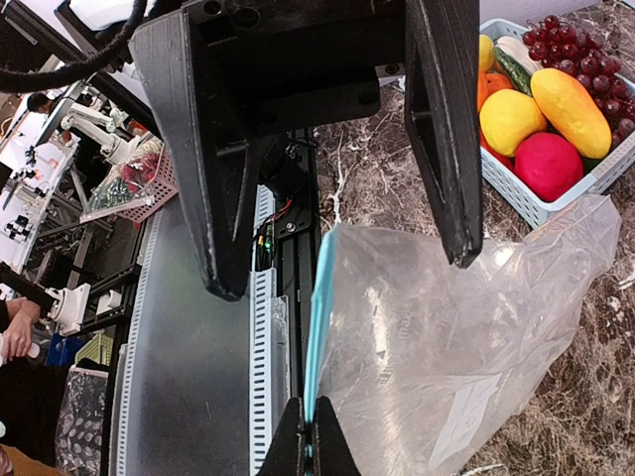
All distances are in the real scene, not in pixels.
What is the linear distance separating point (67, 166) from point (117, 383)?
10.688 ft

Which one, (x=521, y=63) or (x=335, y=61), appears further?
(x=521, y=63)

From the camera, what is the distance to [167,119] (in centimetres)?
7.4

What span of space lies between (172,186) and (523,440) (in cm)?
84.5

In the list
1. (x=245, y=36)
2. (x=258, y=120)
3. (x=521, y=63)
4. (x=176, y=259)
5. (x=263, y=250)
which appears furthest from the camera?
(x=176, y=259)

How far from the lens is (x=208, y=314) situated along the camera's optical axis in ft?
1.808

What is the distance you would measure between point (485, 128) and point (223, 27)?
0.334 m

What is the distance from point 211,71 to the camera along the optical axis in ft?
0.296

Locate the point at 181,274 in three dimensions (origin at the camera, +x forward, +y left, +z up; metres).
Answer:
(0.654, 0.257, -0.072)

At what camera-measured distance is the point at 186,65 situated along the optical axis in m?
0.074

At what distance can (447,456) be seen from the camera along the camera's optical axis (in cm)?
24.9

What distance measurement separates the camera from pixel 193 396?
484 millimetres

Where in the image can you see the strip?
(319,317)

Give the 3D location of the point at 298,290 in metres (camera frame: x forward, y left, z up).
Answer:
(0.476, 0.014, -0.072)

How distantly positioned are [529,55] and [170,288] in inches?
28.82

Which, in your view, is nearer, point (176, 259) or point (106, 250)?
point (176, 259)

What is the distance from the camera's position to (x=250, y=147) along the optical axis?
0.119 m

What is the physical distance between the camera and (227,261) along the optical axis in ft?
0.259
